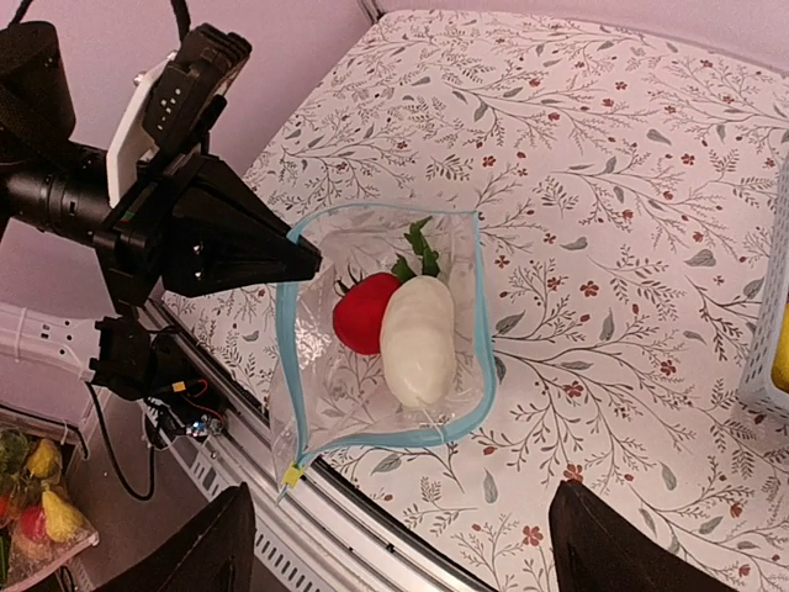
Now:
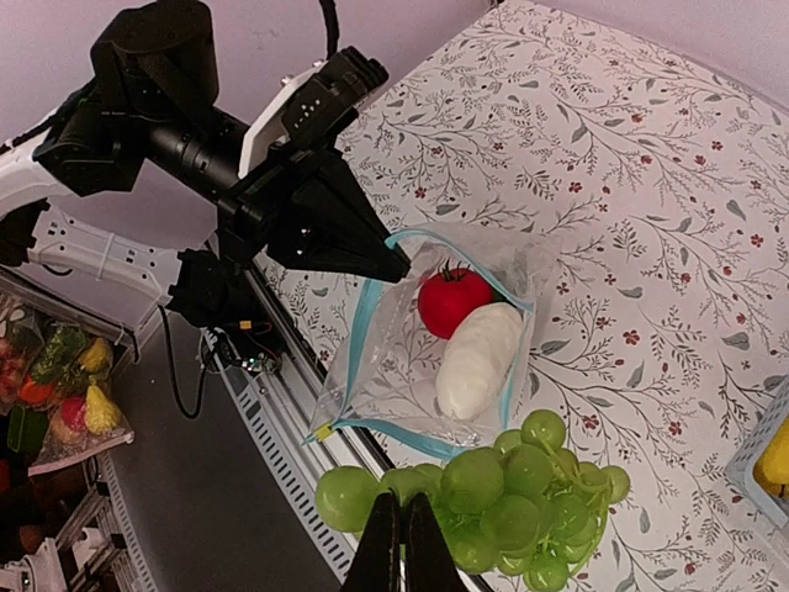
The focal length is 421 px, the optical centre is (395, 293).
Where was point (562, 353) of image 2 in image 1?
[521, 327]
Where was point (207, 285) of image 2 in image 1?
[131, 351]
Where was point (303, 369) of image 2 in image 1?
[252, 422]
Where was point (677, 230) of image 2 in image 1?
[604, 172]
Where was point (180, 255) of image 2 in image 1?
[98, 325]
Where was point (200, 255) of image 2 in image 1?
[119, 323]
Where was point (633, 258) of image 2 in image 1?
[567, 211]
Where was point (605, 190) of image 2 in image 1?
[520, 155]
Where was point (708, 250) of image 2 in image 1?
[642, 182]
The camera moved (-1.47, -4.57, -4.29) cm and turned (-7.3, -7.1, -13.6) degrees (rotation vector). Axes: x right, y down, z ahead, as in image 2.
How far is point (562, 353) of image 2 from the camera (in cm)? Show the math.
Same point in image 1: (521, 327)
Lens distortion: too large to triangulate
Depth ≈ 40.9 cm
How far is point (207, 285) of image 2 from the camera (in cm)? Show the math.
Same point in image 1: (131, 351)
Lens distortion: too large to triangulate
Depth ≈ 49.3 cm
